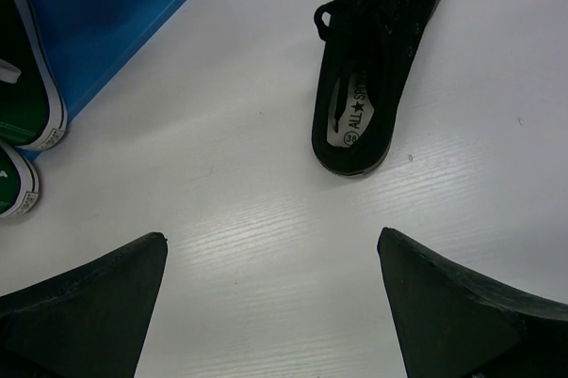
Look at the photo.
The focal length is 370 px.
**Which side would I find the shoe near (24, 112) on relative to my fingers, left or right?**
left

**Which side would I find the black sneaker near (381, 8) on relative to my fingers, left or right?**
right

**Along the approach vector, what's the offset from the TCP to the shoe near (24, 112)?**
0.198 meters

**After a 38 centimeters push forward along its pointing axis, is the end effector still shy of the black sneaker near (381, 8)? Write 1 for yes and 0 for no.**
0

